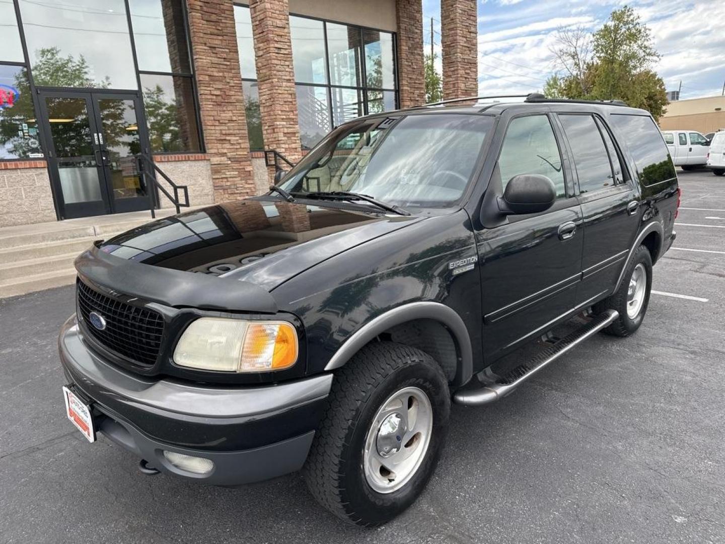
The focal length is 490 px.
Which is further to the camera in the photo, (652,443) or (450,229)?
(652,443)

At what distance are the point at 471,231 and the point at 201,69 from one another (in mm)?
10031

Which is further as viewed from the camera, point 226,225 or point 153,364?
point 226,225

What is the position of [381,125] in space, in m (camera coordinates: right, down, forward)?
(0.13, -0.99, 3.30)

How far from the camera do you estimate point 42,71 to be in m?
9.18

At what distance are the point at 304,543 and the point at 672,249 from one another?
828cm

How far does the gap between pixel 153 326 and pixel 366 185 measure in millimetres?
1523

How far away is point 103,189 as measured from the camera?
9.95 m

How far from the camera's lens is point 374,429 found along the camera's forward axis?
7.21ft

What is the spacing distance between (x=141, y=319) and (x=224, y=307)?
42 cm

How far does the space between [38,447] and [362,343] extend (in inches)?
94.6

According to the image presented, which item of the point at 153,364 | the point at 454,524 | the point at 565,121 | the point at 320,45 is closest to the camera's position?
the point at 153,364

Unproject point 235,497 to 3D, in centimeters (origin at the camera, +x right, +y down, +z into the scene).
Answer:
(-66, 117, 254)

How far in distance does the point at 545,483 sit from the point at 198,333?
1.95 metres

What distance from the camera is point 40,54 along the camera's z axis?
361 inches

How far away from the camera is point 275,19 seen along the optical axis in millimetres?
9570

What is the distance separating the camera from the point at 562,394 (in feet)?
11.6

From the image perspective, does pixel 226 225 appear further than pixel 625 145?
No

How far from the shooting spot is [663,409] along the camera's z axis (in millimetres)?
3301

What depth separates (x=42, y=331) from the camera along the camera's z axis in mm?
5047

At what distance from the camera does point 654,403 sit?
3383 millimetres

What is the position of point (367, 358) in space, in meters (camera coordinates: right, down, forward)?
(0.02, 0.38, 2.14)

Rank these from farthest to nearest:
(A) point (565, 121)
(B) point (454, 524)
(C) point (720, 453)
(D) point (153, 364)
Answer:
(A) point (565, 121) → (C) point (720, 453) → (B) point (454, 524) → (D) point (153, 364)
